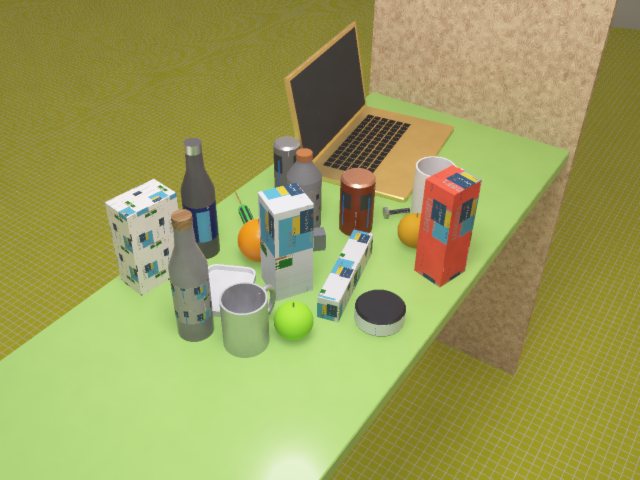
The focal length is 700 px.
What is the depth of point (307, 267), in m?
1.204
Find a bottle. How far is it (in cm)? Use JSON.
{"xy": [200, 199], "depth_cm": 122.4}
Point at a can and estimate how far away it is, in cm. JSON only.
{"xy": [380, 312], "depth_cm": 115.0}
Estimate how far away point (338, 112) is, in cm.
163.5
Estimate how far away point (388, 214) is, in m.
1.399
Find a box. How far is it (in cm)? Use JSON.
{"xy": [143, 234], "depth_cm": 116.2}
